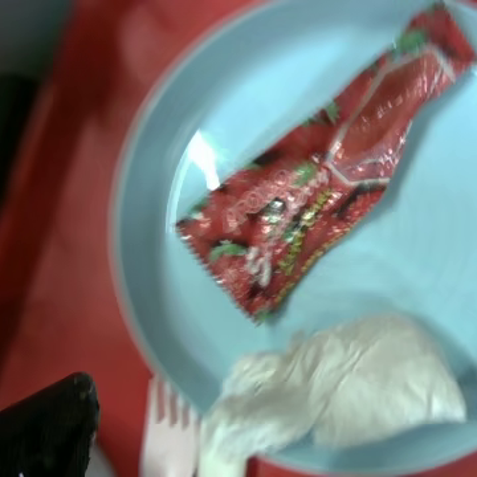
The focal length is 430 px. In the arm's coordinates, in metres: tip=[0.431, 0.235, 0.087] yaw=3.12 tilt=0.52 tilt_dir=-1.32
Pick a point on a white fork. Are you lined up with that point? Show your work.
White fork: at (170, 437)
Where the gripper would land: (331, 342)
Offset right in the image ~ -0.071 m
Offset up in the image ~ -0.046 m
Image right, in the arm's axes = (cos(yaw), sin(yaw)) = (cos(3.12), sin(3.12)) = (-1.000, 0.022)
Image up, in the arm's axes = (-sin(yaw), cos(yaw)) = (-0.022, -1.000)
Move = offset right * image right + offset up * image up = -0.071 * (-1.000, 0.022) + (-0.046) * (-0.022, -1.000) = (0.072, 0.044) m
Target = tip + move = (0.431, 0.235) + (0.072, 0.044) = (0.503, 0.279) m
Distance to move = sqrt(0.072**2 + 0.044**2) = 0.084 m
Lined up (within 0.02 m)? 0.084 >= 0.02, so no
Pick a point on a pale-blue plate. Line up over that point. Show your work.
Pale-blue plate: at (476, 253)
Where the gripper would land: (331, 342)
Offset right in the image ~ 0.056 m
Offset up in the image ~ 0.034 m
Image right, in the arm's axes = (cos(yaw), sin(yaw)) = (cos(3.12), sin(3.12)) = (-1.000, 0.022)
Image up, in the arm's axes = (-sin(yaw), cos(yaw)) = (-0.022, -1.000)
Move = offset right * image right + offset up * image up = 0.056 * (-1.000, 0.022) + 0.034 * (-0.022, -1.000) = (-0.057, -0.033) m
Target = tip + move = (0.431, 0.235) + (-0.057, -0.033) = (0.374, 0.202) m
Distance to move = sqrt((-0.057)**2 + (-0.033)**2) = 0.066 m
Lined up before moving (within 0.02 m)? 0.066 >= 0.02, so no
